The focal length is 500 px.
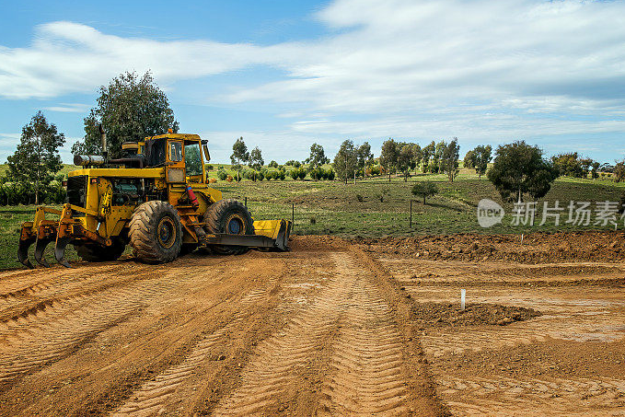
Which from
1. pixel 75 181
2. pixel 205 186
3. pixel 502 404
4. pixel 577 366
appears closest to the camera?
pixel 502 404

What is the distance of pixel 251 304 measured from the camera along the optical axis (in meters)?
9.48

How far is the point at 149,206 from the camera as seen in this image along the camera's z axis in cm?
1295

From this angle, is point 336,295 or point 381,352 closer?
point 381,352

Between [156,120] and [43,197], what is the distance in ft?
76.1

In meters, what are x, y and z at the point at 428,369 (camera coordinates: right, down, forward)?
(1.46, 2.03, 6.25)

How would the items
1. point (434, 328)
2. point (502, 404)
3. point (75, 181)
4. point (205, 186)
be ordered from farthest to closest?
1. point (205, 186)
2. point (75, 181)
3. point (434, 328)
4. point (502, 404)

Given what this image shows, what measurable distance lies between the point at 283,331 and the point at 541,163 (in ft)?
120

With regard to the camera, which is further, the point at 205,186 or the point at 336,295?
the point at 205,186

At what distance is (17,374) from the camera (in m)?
5.92

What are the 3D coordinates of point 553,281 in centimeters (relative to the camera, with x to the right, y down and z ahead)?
(604, 182, 1245)

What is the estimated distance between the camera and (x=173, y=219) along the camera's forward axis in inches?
533

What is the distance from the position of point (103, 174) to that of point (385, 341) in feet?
29.2

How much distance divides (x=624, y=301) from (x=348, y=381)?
7.48 meters

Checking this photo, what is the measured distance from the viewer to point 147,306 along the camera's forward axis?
913 cm

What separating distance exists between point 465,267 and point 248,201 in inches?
1319

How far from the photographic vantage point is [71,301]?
30.4 feet

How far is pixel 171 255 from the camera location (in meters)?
13.5

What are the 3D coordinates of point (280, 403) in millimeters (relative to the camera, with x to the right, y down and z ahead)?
(-338, 2045, 5194)

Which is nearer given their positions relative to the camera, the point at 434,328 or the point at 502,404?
the point at 502,404

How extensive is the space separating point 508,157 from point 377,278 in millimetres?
29886

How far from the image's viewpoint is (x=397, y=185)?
6771cm

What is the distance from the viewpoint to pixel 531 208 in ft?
130
